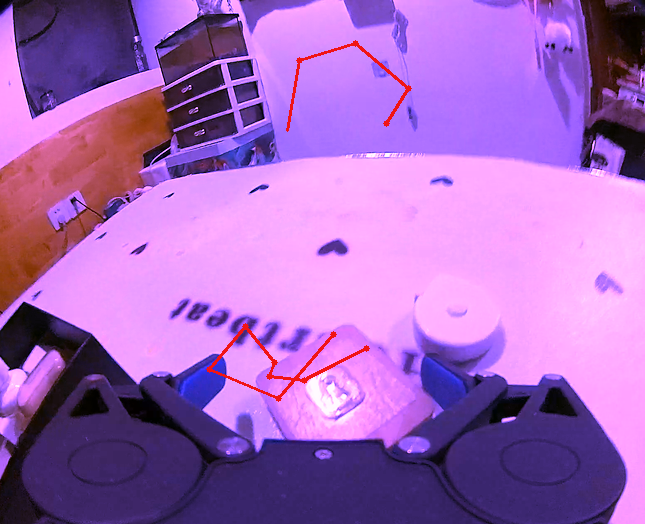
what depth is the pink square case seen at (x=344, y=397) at Looks like 13.1 cm.
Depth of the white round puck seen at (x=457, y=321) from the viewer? About 15.1 cm.
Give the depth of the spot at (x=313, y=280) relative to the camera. It's about 23.3 cm away.
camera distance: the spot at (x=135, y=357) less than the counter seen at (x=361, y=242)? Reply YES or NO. YES
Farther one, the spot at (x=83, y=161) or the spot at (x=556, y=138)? That would be the spot at (x=83, y=161).
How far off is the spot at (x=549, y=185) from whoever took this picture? Looks like 28.1 cm.
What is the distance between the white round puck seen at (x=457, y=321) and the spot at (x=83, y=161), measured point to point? About 133.1 cm.
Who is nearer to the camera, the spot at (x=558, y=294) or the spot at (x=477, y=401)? It looks like the spot at (x=477, y=401) is nearer.
